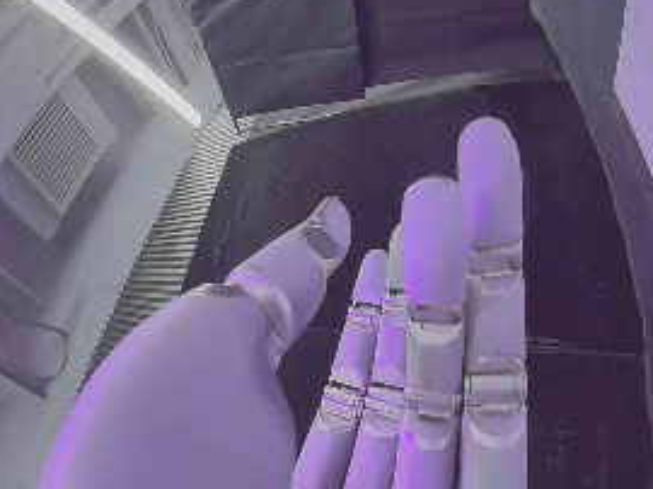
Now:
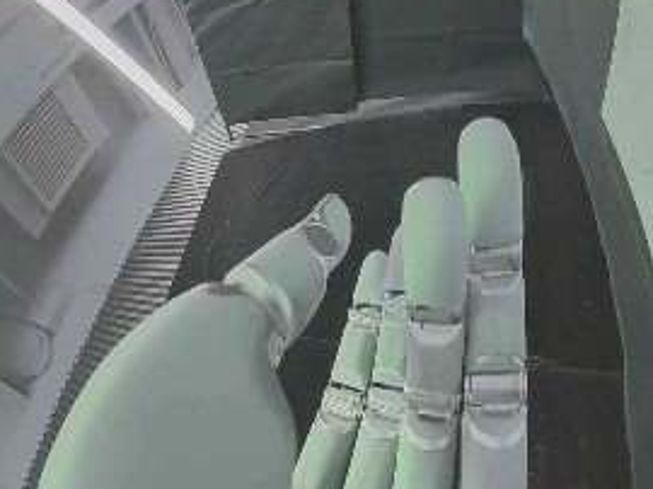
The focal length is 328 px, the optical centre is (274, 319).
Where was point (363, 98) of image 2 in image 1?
[371, 84]
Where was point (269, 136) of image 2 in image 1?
[277, 127]
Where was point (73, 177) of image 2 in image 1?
[83, 179]
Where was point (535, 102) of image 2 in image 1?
[546, 81]
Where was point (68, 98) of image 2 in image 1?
[75, 100]
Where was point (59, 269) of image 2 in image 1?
[71, 271]
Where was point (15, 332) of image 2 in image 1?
[30, 335]
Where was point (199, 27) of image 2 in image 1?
[202, 22]
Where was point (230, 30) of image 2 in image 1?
[234, 23]
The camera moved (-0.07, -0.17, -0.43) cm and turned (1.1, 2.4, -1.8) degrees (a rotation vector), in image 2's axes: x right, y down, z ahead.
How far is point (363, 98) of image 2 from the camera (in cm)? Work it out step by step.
In image 1: (371, 84)
Lens distortion: too large to triangulate
Estimated depth: about 117.6 cm
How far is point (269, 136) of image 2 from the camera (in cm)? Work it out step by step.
In image 1: (277, 127)
Lens distortion: too large to triangulate
Estimated depth: about 133.6 cm
